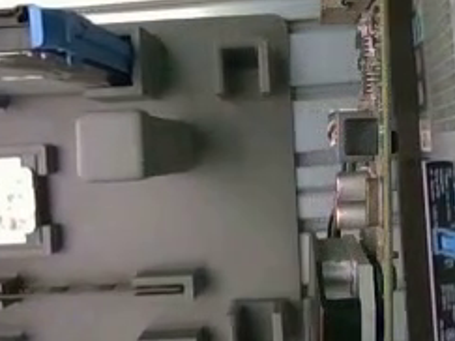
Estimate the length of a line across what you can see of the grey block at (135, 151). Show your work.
True size ≈ 2.8 cm
Edges: (134, 109), (137, 178)
Apparent size = √((137 - 134)² + (178 - 109)²) = 69 px
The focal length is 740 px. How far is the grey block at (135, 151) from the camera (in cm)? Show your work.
Distance from the camera = focal length × true size / apparent size = 740 × 2.8 / 69 = 30.0 cm
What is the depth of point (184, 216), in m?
0.45
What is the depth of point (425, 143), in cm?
40.4
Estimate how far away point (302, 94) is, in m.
0.45
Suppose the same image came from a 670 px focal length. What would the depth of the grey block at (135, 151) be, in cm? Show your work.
Distance from the camera = focal length × true size / apparent size = 670 × 2.8 / 69 = 27.2 cm
